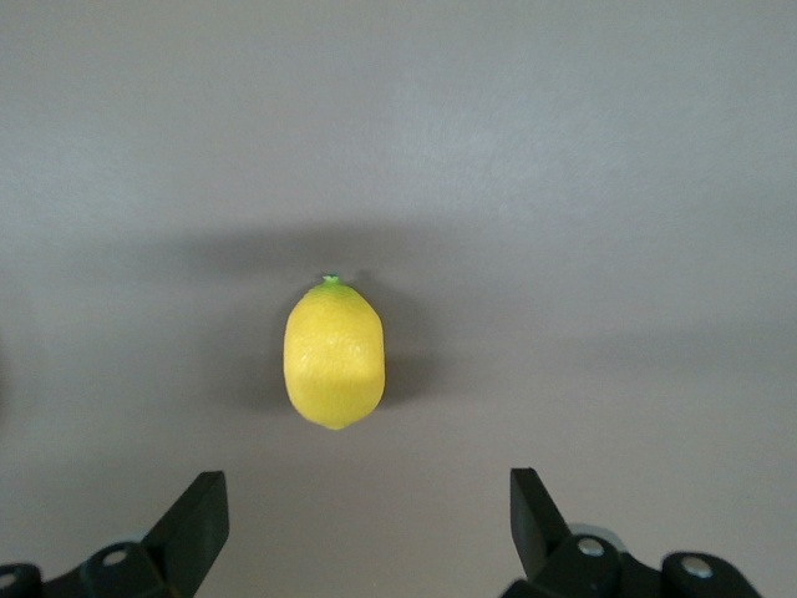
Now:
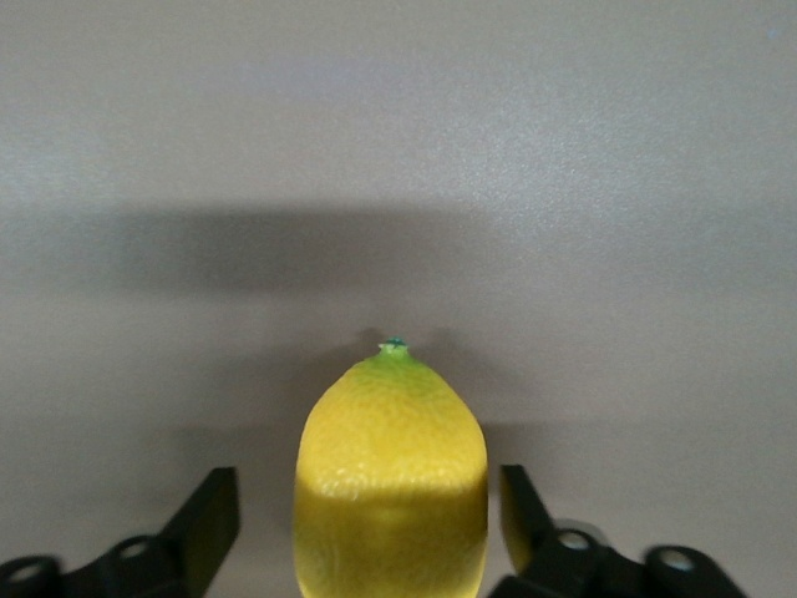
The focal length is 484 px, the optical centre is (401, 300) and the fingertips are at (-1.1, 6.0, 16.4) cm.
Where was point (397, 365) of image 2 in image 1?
[332, 285]
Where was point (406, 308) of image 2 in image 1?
[341, 256]
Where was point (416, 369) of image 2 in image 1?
[342, 287]
